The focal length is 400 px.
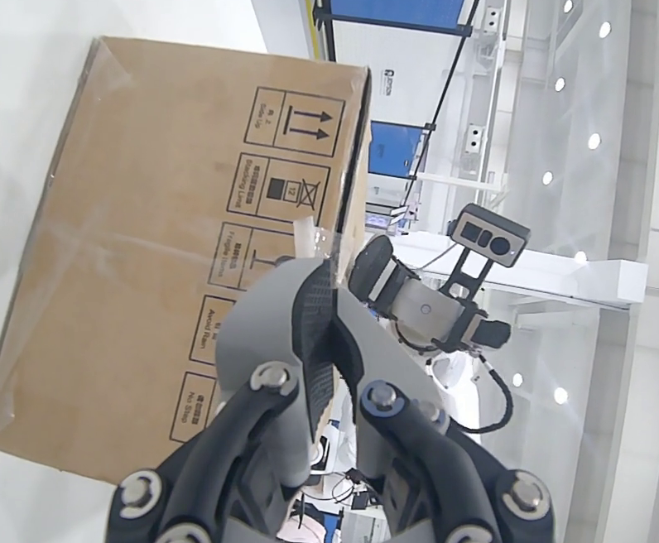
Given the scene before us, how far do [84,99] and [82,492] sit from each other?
277 millimetres

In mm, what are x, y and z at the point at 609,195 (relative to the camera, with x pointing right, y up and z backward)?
(4088, 1110, -5716)

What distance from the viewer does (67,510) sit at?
0.27 meters

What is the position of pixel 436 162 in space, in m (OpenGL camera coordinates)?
(1.661, 1.682, -6.199)

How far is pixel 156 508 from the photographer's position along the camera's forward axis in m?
0.07

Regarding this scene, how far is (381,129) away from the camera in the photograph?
433.1cm

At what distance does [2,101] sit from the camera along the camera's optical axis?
180mm

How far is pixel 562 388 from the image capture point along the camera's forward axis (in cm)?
608.6

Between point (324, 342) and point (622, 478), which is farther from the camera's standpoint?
point (622, 478)

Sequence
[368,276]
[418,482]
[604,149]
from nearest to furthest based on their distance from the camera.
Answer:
[418,482]
[368,276]
[604,149]

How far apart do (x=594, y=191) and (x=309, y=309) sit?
710.1 centimetres

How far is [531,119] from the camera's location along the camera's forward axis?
6.24 meters

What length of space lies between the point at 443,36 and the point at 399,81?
64.5 centimetres

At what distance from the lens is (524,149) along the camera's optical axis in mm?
6271

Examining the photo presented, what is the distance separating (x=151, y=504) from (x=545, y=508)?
0.07 m

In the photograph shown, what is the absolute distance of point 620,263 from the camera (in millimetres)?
5598

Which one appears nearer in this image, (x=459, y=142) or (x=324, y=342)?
(x=324, y=342)
